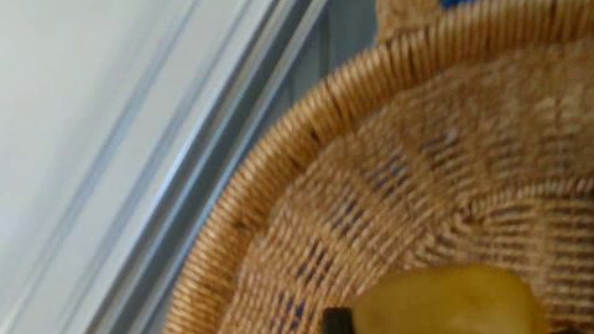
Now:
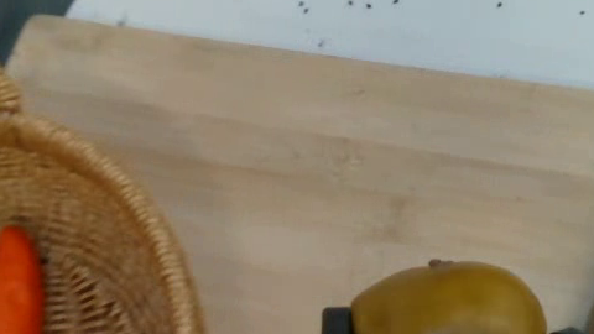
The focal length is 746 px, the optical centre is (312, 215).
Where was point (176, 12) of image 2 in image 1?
out of view
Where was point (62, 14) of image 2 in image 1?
out of view
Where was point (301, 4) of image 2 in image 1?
out of view
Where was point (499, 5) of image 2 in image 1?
out of view
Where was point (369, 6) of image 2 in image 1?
out of view
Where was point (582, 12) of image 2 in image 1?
out of view
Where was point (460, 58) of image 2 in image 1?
out of view
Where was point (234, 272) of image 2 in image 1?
out of view
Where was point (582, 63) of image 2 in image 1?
out of view
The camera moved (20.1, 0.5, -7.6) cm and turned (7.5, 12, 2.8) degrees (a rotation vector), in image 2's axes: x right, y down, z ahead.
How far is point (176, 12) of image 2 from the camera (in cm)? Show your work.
In image 1: out of view, so can't triangulate
Depth by eye ≈ 44.6 cm
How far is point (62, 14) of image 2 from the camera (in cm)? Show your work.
In image 1: out of view, so can't triangulate
Depth by eye ≈ 45.1 cm
